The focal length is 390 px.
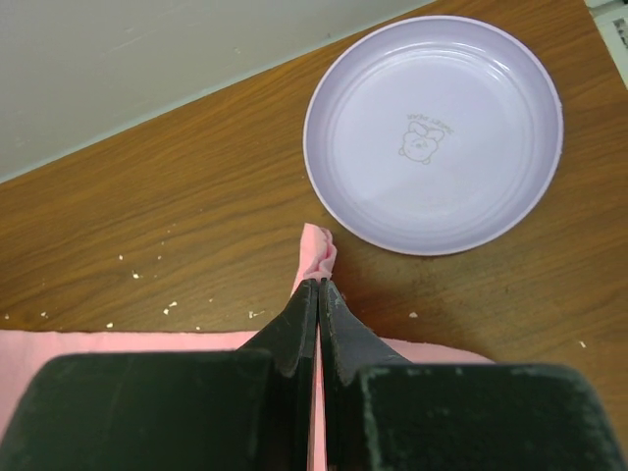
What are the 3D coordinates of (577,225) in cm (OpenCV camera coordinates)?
(19.9, -1.3, 29.7)

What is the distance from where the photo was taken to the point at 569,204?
0.985 feet

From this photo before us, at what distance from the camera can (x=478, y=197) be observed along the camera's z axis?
0.312 metres

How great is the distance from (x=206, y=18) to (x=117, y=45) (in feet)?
0.242

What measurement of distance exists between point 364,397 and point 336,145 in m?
0.322

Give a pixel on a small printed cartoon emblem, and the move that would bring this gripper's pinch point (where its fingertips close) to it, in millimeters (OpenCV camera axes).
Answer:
[424, 138], offset (89, -106, 179)

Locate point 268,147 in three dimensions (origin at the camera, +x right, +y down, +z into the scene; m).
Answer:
(-0.050, -0.089, 0.364)

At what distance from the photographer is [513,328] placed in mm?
298

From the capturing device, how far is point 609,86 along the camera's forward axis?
0.305m

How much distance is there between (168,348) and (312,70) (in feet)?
0.970

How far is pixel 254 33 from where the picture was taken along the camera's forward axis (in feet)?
1.080

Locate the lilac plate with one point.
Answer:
[362, 118]

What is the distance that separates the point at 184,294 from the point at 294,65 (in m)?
0.243

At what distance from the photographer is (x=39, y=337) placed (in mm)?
393

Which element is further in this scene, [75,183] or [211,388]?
[75,183]

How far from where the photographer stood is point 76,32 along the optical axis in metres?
0.279

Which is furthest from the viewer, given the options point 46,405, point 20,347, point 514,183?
point 20,347

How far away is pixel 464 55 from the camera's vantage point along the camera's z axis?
0.323 meters

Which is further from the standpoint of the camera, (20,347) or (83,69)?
(20,347)
